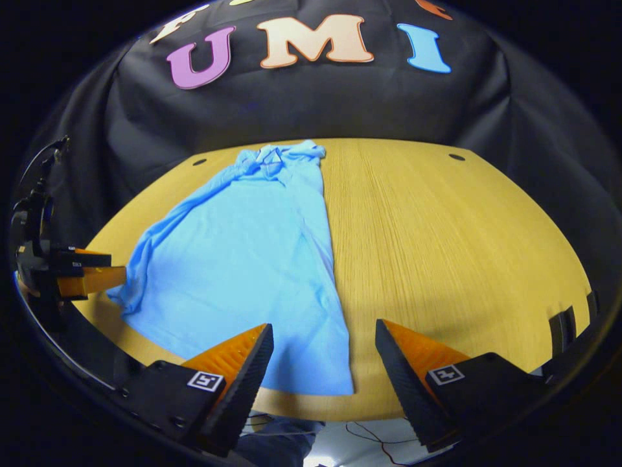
<question>closer one? the spot at pixel x=255, y=306 / the spot at pixel x=335, y=257</question>
<answer>spot at pixel x=255, y=306</answer>
<question>How far does the spot at pixel x=334, y=291 lie from the point of view of this shot in centimeters? Leave out the unit.</question>
<answer>18.5</answer>
<question>how far the spot at pixel x=393, y=310 from the spot at pixel x=462, y=310
In centimeters, please. Leave out the unit.</question>
<answer>7.6</answer>
